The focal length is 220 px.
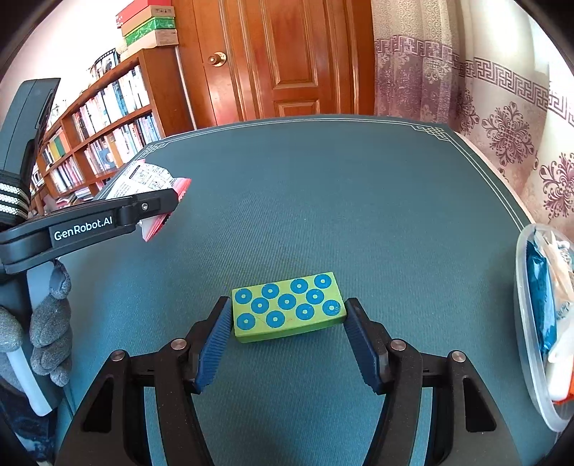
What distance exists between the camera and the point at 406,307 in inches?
5.41

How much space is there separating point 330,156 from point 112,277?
31.5 cm

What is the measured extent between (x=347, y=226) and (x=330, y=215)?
20 millimetres

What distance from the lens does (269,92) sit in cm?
77.4

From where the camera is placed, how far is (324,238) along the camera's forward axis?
18.9 cm

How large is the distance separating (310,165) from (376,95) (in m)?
0.508

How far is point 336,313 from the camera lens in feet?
0.356

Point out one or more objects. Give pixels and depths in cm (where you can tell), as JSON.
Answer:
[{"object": "clear plastic container", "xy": [538, 323]}, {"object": "green block", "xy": [287, 308], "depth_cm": 11.2}]

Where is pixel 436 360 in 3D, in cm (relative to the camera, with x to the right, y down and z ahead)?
(6.0, 4.7, 6.4)

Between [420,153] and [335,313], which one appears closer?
[335,313]

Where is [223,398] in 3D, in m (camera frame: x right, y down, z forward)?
(-0.041, 0.100, 0.111)

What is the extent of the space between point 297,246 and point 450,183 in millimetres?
222

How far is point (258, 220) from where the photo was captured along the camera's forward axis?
214mm

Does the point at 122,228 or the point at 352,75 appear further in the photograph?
the point at 352,75

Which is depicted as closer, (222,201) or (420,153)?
(222,201)

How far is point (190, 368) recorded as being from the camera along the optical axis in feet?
0.212

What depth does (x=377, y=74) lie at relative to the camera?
46.5cm

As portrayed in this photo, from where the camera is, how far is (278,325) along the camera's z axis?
10.6cm
